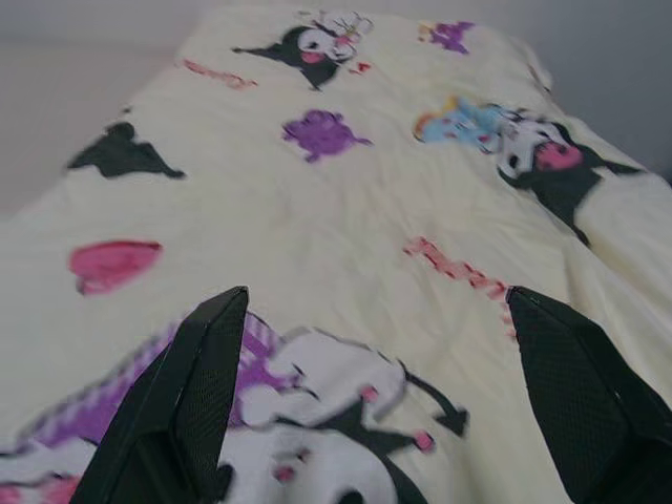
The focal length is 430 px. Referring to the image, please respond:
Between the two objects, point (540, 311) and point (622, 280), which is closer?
point (540, 311)

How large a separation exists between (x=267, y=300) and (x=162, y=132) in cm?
30.6

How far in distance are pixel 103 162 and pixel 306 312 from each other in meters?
0.302

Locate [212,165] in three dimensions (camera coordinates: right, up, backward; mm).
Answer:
(-130, 83, -450)

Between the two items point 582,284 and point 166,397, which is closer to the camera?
point 166,397

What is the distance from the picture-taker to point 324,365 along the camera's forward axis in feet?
0.831

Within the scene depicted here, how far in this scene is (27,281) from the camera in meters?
0.305

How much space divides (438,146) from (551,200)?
14.6 centimetres

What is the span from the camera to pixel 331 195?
416 mm

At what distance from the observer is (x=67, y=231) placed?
355 mm

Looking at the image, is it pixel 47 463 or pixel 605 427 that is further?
pixel 47 463

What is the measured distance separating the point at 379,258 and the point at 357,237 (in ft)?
0.108

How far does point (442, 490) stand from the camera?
0.678ft

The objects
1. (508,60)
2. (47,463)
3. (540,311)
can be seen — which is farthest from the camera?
(508,60)

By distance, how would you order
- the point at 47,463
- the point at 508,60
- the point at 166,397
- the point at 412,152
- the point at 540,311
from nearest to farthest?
the point at 166,397 < the point at 540,311 < the point at 47,463 < the point at 412,152 < the point at 508,60

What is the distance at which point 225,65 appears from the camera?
2.193 feet

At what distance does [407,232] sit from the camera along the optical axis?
37.4cm

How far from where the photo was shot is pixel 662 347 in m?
0.253

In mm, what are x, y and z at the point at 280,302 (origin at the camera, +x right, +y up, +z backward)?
(-38, -41, -294)

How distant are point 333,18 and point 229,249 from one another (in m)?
0.588

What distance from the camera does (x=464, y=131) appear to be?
1.638 feet

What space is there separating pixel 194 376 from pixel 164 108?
0.547 meters

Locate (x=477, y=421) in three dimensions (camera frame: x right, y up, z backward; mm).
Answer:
(79, -99, -236)
